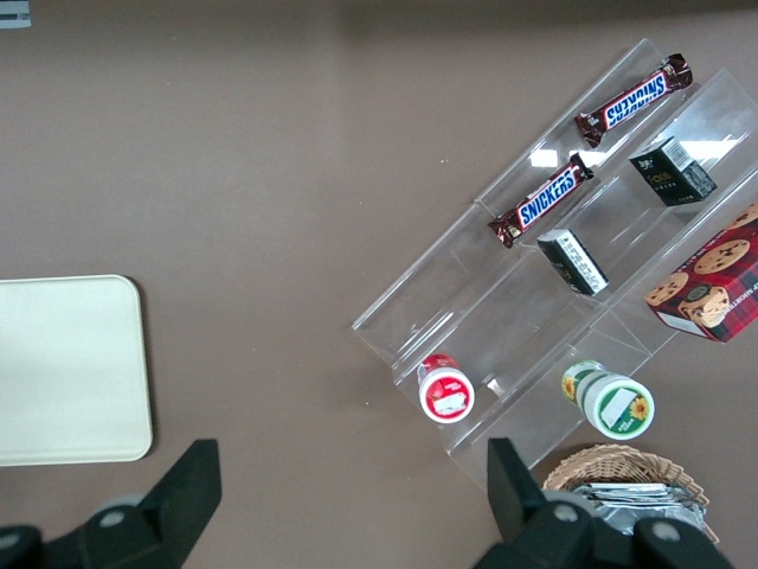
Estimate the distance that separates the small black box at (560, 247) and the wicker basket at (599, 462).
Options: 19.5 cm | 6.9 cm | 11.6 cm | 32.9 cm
32.9 cm
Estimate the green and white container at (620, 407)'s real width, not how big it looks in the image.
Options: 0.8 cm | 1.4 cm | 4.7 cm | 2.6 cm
4.7 cm
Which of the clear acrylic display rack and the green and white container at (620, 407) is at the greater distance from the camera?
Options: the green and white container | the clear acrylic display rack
the clear acrylic display rack
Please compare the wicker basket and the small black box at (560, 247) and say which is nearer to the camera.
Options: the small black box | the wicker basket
the small black box
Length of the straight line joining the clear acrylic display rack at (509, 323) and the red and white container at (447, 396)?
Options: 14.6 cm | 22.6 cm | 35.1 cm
22.6 cm
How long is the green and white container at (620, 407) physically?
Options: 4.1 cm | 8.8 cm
8.8 cm
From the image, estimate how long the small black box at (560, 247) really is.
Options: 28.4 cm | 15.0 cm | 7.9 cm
7.9 cm
